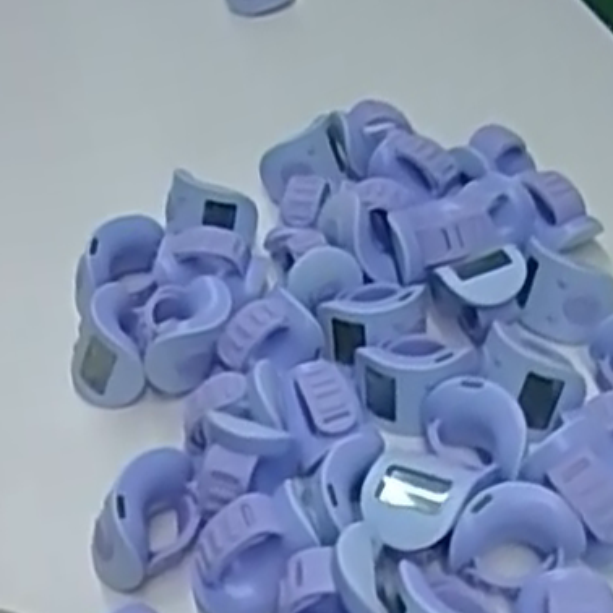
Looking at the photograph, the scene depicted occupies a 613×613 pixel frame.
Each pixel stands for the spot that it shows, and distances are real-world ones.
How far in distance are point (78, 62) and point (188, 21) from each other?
0.331 feet

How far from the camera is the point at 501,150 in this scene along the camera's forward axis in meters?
0.464

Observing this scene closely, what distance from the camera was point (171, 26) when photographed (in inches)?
33.45

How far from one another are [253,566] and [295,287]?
111 millimetres

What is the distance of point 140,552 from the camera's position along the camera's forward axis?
344 millimetres

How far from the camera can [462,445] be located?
1.214 ft

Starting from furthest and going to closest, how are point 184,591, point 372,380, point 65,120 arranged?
point 65,120 → point 372,380 → point 184,591

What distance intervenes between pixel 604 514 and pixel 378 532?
2.60 inches

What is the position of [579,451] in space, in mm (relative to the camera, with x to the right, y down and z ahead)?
(81, 43, 333)

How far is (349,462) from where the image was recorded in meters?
0.348

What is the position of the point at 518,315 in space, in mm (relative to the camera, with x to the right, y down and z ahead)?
(77, 3, 411)

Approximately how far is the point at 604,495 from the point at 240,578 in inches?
4.31

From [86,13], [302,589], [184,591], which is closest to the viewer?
[302,589]

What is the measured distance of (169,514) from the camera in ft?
1.207

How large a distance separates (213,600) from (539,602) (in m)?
0.094

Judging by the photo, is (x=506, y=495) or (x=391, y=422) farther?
(x=391, y=422)

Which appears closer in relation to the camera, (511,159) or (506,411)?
(506,411)

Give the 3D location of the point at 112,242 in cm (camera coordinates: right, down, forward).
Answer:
(-7.4, -2.5, 43.5)

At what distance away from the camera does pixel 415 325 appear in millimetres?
395

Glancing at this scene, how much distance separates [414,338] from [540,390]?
48 mm

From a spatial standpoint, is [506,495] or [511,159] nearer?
[506,495]

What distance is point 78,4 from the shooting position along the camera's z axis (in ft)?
2.651

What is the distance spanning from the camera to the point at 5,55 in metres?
0.858
